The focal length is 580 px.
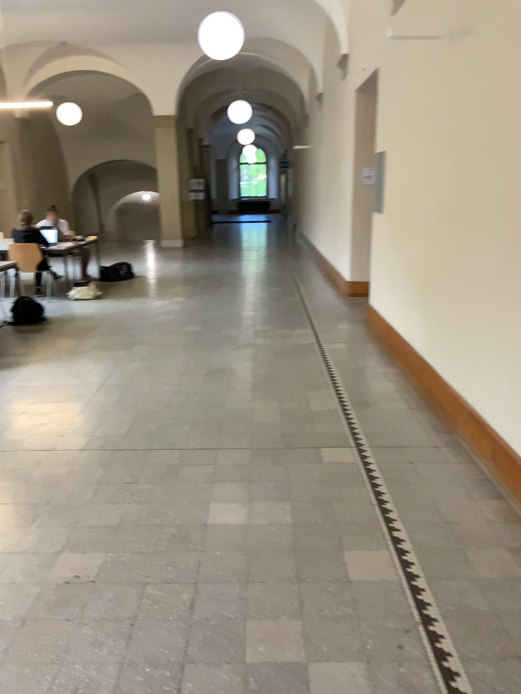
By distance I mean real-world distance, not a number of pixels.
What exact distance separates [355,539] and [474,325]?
4.65ft

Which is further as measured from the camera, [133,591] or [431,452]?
[431,452]

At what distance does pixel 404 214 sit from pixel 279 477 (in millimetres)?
2614

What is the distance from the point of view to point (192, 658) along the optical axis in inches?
75.1

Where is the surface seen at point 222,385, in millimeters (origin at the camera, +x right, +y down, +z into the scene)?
(-286, 354, 4488)

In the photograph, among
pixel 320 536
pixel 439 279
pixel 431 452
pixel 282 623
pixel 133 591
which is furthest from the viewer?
pixel 439 279

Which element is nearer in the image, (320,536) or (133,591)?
(133,591)

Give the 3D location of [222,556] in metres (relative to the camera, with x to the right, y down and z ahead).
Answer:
(-0.15, 0.91, 2.43)

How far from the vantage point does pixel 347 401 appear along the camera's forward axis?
418 cm

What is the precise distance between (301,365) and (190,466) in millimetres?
1920

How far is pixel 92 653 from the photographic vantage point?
1.93m

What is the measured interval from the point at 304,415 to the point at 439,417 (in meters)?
0.89

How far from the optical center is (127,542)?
2521mm

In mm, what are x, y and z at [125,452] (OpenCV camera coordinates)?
(-788, 665, 3387)

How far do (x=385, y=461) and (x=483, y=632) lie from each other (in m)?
1.32

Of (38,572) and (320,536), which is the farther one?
(320,536)

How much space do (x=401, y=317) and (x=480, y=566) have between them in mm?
2800

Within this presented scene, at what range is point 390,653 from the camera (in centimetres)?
191

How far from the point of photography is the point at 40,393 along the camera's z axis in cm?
436

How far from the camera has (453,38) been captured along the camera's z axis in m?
3.52

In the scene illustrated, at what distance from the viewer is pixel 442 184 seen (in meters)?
3.71

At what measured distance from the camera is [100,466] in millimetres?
3225

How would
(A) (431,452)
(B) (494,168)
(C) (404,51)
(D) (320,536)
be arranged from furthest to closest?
(C) (404,51)
(A) (431,452)
(B) (494,168)
(D) (320,536)
